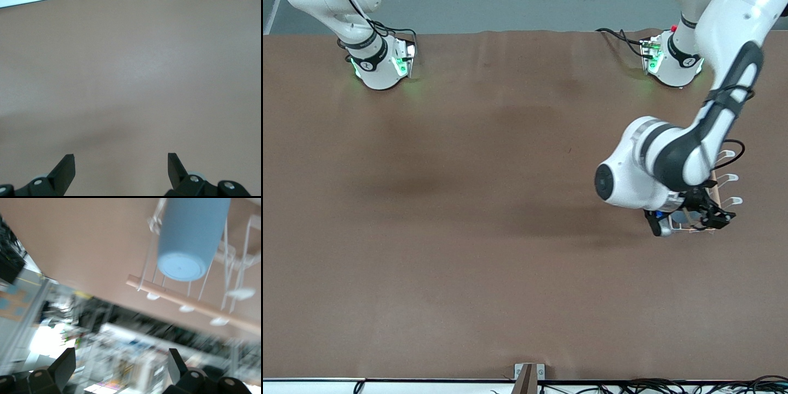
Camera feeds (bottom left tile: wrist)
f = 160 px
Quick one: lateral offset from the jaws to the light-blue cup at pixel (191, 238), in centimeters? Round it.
7 cm to the right
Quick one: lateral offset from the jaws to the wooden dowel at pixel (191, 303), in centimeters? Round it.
9 cm to the right
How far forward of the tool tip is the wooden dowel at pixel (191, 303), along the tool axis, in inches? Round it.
Around 2 in
